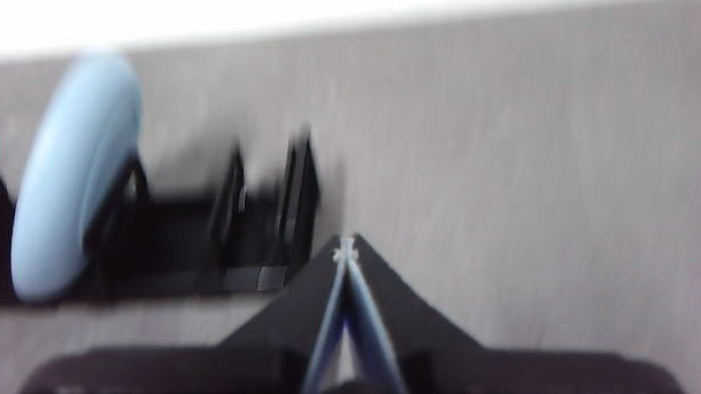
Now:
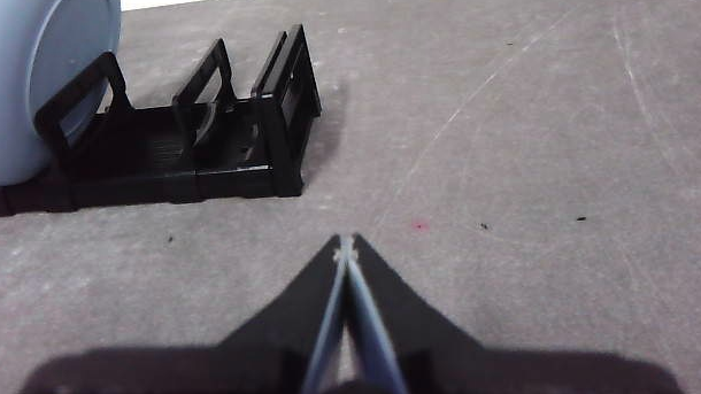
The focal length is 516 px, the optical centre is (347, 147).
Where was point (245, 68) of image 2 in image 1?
[247, 135]
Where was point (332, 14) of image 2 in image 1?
[323, 70]
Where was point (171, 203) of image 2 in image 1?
[201, 298]
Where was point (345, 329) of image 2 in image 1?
on the gripper
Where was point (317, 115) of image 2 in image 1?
[320, 200]
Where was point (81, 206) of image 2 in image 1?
[119, 303]
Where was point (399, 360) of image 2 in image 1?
on the gripper
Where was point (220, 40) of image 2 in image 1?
[237, 145]
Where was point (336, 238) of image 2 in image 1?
on the gripper
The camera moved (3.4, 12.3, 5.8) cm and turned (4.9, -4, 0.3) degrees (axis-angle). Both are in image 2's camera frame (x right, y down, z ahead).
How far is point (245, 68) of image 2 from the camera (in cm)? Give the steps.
Same point in image 1: (247, 135)
Lens distortion: small
Corrected for the turn = (247, 135) rotated by (-4.9, 4, -0.3) degrees = (284, 180)
Disparity in y = 180 - 68 = 112 px
Pixels from centre = 180 - 147 = 33 px
Depth = (focal length · move down - pixels from centre · move ahead) / disparity = (516 · 12.3 - 33 · 5.8) / 112 = (6346.8 - 191.4) / 112 = 6155.4 / 112 = 55.0 cm
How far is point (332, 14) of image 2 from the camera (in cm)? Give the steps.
Same point in image 1: (323, 70)
Lens distortion: small
Corrected for the turn = (323, 70) rotated by (-4.9, 4, -0.3) degrees = (359, 115)
Disparity in y = 115 - 14 = 101 px
Pixels from centre = 115 - 147 = -32 px
Depth = (focal length · move down - pixels from centre · move ahead) / disparity = (516 · 12.3 - (-32) · 5.8) / 101 = (6346.8 - (-185.6)) / 101 = 6532.4 / 101 = 64.7 cm
